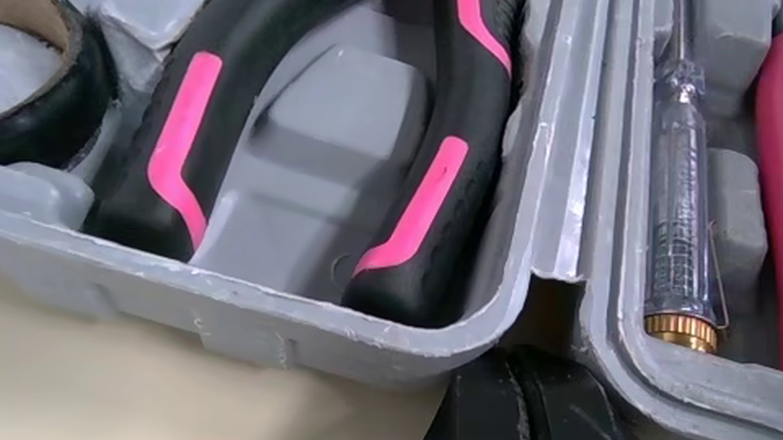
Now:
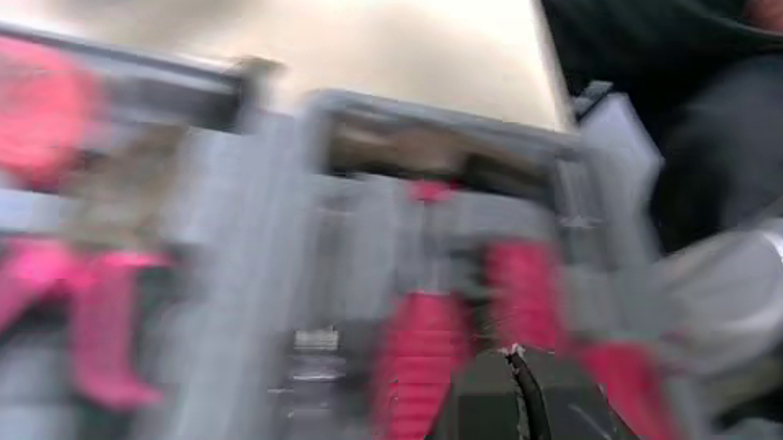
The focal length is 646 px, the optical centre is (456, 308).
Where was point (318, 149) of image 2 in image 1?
out of view
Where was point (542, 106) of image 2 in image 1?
out of view
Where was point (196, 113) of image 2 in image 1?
out of view
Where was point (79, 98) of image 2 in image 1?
out of view
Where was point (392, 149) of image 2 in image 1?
out of view
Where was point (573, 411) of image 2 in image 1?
on the gripper
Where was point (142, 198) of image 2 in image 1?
out of view
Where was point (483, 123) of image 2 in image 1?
out of view
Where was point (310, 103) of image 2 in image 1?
out of view
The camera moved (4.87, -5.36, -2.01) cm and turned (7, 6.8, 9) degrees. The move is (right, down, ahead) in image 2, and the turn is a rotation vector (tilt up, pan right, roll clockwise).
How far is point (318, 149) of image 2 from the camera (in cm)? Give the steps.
In image 1: out of view, so can't triangulate
Depth by eye ≈ 22.4 cm
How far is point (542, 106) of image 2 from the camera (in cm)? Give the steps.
In image 1: out of view, so can't triangulate
Depth by eye ≈ 30.1 cm
